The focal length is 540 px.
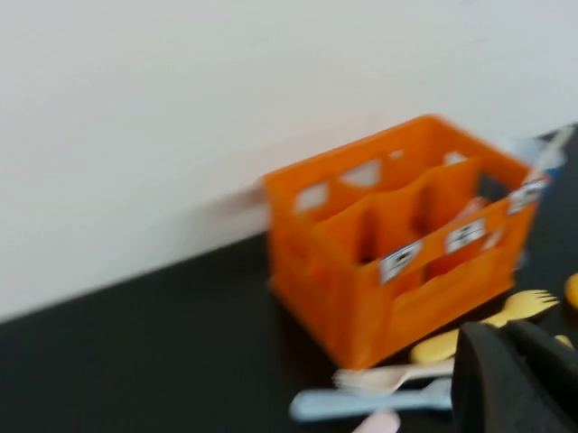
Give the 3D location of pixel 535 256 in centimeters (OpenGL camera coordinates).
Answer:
(25.8, -3.4, -56.8)

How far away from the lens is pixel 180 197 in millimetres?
523

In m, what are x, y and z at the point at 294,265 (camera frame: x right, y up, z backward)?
(0.008, -0.036, -0.468)

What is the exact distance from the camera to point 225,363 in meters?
0.470

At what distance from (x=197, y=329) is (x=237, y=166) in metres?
0.160

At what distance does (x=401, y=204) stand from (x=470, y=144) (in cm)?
8.3

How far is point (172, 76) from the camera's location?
0.448 meters

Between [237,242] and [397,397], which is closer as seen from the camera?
[397,397]

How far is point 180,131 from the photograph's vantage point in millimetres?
481

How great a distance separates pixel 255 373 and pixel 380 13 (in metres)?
0.344

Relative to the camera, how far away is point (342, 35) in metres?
0.501

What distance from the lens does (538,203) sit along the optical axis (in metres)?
0.636

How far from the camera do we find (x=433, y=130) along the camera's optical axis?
1.765 ft

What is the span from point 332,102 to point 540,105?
0.311 meters

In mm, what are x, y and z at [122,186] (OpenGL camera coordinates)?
(-145, 33, -488)

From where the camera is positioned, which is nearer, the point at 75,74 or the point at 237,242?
the point at 75,74

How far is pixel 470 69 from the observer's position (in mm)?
597

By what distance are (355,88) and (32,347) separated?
1.265 ft

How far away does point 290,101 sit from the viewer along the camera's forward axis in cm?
51.5

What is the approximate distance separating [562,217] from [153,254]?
17.64 inches
